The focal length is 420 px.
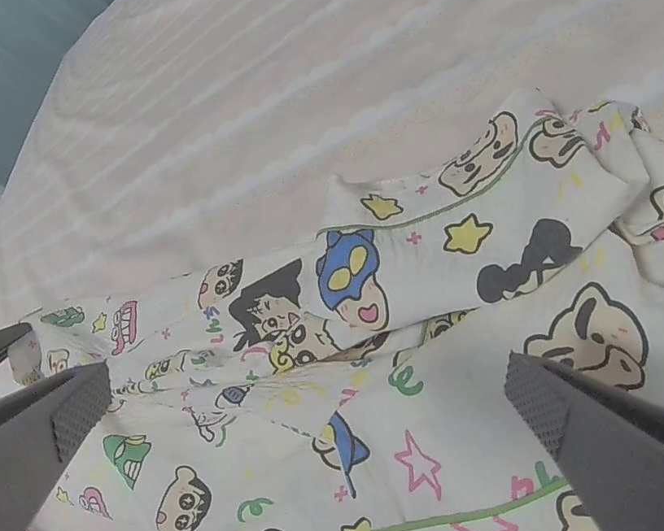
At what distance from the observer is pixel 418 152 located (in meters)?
0.25

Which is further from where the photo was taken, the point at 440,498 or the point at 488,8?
the point at 488,8

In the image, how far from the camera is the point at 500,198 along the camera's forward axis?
0.592ft

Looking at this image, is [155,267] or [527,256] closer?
[527,256]

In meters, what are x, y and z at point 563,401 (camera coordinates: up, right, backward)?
(-0.030, 0.048, -0.083)

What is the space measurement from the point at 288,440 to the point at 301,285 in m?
0.09

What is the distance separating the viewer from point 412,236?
203mm

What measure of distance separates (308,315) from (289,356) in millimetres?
23

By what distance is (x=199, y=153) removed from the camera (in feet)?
1.30

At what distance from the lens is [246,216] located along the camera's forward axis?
328 millimetres

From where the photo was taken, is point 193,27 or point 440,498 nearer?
point 440,498

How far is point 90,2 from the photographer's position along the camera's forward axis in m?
1.30

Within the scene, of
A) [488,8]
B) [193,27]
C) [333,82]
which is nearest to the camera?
[488,8]

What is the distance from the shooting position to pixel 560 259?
151 millimetres

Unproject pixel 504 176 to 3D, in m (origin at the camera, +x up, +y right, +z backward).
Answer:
(0.038, 0.080, -0.184)

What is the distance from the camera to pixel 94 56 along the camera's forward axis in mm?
925

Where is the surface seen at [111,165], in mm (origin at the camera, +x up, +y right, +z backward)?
(130, -310, -532)

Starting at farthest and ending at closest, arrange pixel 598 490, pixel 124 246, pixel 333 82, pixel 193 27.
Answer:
pixel 193 27, pixel 124 246, pixel 333 82, pixel 598 490

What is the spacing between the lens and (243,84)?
39.4cm

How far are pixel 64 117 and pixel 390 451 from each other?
3.355 ft

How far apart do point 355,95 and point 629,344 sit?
0.24 metres

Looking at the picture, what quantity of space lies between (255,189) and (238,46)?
21.8 centimetres

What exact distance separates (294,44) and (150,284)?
0.27 metres
